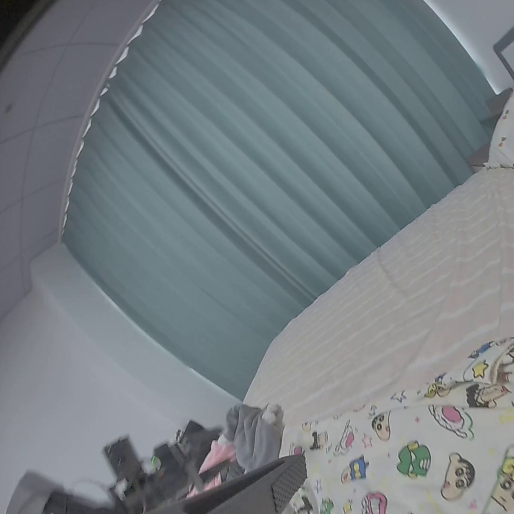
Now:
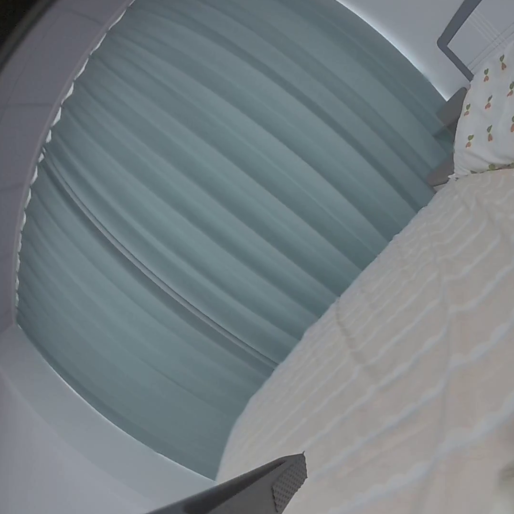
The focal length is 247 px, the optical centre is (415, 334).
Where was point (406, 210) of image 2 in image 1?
[445, 182]
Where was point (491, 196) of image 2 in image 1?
[503, 192]
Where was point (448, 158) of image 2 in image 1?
[487, 146]
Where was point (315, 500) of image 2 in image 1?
[357, 360]
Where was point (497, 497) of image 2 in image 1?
[455, 334]
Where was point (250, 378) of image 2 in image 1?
[288, 306]
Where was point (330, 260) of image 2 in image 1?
[374, 215]
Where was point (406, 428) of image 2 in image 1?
[420, 316]
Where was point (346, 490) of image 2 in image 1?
[380, 349]
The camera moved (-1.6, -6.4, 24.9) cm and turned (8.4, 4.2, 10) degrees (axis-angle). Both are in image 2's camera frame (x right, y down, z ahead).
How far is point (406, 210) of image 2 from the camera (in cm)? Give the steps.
In image 1: (445, 182)
Lens distortion: too large to triangulate
Depth: about 118.1 cm
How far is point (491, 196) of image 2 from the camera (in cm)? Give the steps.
In image 1: (503, 192)
Lens distortion: too large to triangulate
Depth: about 46.7 cm
